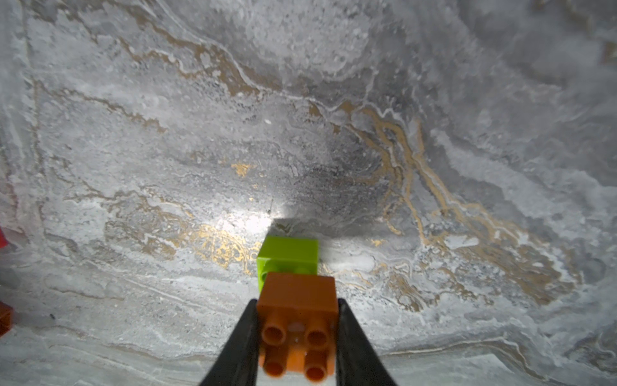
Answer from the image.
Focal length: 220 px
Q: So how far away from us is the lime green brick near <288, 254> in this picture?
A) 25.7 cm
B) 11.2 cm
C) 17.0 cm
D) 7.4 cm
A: B
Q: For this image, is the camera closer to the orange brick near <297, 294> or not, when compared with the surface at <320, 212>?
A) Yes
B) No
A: A
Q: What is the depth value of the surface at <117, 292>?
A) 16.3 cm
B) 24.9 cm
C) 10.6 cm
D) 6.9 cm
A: A
